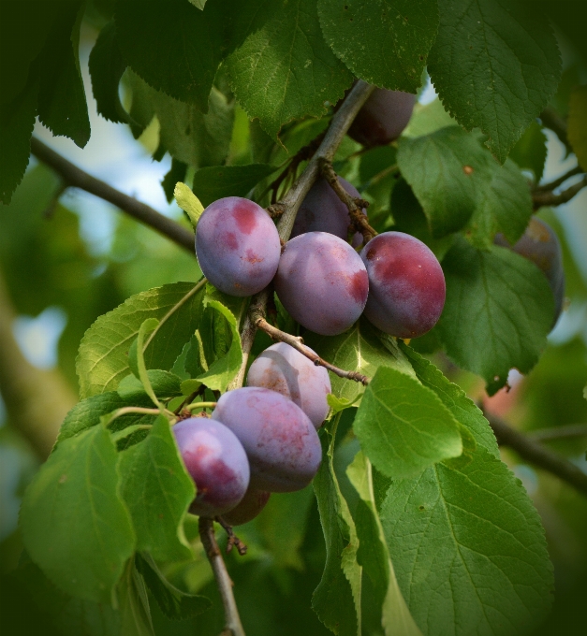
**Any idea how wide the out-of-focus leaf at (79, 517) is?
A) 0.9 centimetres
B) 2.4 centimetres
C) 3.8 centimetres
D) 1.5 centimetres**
C

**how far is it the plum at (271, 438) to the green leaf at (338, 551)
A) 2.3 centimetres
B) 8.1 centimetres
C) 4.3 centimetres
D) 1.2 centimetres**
B

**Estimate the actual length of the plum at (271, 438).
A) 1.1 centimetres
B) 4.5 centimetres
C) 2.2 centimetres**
B

